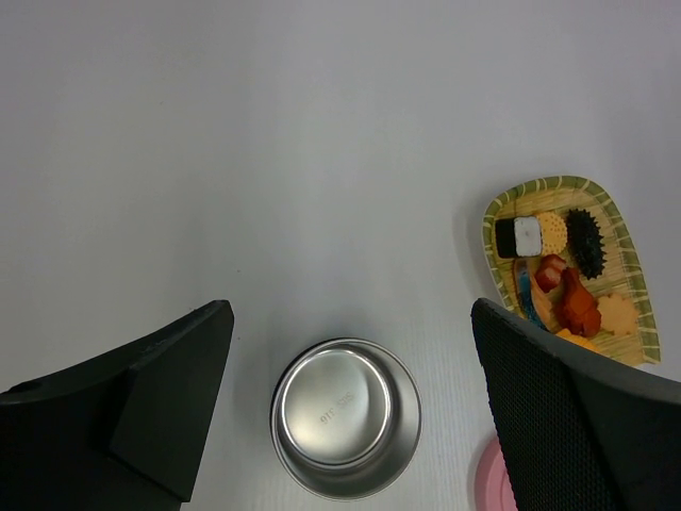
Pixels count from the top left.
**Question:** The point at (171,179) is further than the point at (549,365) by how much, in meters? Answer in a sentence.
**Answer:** The front-to-back separation from the point at (549,365) back to the point at (171,179) is 0.303 m.

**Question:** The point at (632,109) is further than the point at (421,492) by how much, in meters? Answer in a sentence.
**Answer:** The front-to-back separation from the point at (421,492) back to the point at (632,109) is 0.143 m.

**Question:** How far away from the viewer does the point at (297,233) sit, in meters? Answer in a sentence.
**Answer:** The camera sees the point at (297,233) at a depth of 0.401 m.

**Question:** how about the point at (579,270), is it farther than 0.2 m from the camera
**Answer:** yes

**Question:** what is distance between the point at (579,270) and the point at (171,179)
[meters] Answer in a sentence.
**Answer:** The point at (579,270) and the point at (171,179) are 0.420 m apart.

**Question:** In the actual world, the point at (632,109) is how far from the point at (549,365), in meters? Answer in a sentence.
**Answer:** The actual distance between the point at (632,109) and the point at (549,365) is close to 0.571 m.

